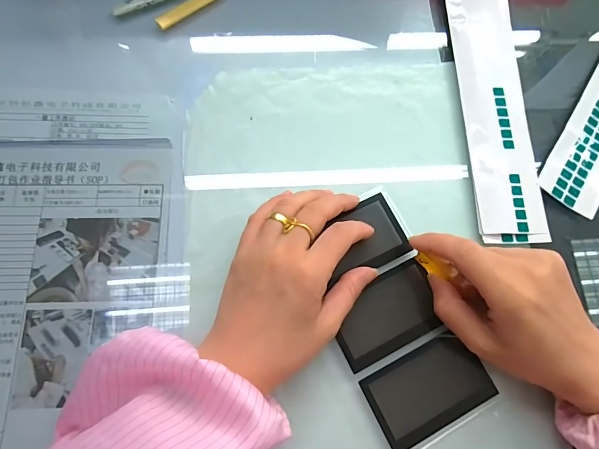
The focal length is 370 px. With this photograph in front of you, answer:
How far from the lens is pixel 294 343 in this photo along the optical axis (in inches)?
9.02

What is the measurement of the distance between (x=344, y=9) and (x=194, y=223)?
10.03 inches

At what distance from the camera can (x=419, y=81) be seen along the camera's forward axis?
1.089ft

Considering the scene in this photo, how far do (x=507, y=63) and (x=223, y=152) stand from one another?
0.266 m

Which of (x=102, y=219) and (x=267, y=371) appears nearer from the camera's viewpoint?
(x=267, y=371)

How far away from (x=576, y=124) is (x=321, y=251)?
26.2 centimetres

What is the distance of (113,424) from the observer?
0.204 meters

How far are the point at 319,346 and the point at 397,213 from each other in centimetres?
12.2

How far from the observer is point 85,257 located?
0.931ft

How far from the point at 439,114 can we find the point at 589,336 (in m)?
0.198

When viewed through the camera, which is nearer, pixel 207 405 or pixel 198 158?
pixel 207 405

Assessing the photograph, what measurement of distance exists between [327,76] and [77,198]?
0.758 feet

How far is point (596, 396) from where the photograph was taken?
225 millimetres

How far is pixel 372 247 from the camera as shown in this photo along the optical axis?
0.290 m

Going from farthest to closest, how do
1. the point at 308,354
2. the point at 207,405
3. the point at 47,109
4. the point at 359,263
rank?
1. the point at 47,109
2. the point at 359,263
3. the point at 308,354
4. the point at 207,405

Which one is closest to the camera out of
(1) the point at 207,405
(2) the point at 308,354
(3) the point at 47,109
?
(1) the point at 207,405

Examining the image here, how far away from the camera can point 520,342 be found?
0.222 m

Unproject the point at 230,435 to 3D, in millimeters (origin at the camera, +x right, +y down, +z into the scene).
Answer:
(-36, 110, 197)

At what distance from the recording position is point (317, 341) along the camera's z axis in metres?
0.238

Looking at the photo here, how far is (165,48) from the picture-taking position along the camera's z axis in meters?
0.329

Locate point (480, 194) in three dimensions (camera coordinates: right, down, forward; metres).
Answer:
(0.145, -0.024, 0.298)

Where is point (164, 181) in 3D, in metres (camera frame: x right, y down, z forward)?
(-0.109, -0.035, 0.302)

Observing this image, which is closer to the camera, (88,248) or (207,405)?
(207,405)
